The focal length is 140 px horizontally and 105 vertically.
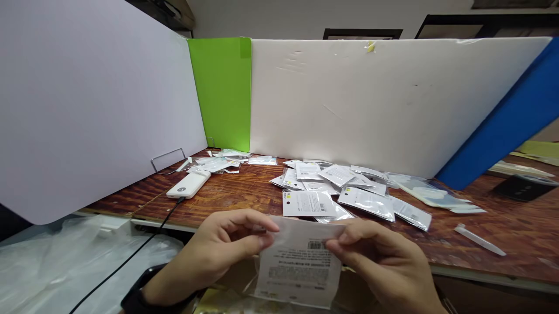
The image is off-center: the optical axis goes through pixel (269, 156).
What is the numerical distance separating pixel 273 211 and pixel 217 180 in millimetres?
245

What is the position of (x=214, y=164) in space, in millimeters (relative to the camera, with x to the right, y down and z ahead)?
(-218, 42, 546)

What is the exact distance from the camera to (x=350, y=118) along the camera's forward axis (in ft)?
1.83

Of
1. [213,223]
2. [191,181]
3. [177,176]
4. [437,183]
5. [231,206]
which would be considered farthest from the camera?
[437,183]

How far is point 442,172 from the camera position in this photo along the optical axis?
595 millimetres

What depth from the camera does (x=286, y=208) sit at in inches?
14.34

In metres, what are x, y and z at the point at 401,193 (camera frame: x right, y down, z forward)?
(0.471, 0.177, 0.490)

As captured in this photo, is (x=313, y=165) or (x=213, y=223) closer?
(x=213, y=223)

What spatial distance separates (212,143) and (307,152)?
52.8 centimetres

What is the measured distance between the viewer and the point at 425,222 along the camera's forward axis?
1.153ft

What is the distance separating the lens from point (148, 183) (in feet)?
1.48

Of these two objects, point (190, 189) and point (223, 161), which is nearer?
point (190, 189)

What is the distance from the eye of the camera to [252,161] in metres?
0.65

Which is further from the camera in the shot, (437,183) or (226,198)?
(437,183)

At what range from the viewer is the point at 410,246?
0.12 meters

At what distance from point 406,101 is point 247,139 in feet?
2.14

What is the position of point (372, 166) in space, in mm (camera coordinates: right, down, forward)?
(469, 64, 627)

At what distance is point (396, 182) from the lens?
21.21 inches

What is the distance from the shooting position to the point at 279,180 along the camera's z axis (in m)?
0.47

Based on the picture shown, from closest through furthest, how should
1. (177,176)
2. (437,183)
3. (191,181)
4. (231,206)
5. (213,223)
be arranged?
(213,223) → (231,206) → (191,181) → (177,176) → (437,183)

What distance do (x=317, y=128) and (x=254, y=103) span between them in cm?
30.9

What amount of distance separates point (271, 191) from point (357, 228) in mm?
325

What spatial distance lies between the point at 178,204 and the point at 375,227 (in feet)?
1.36
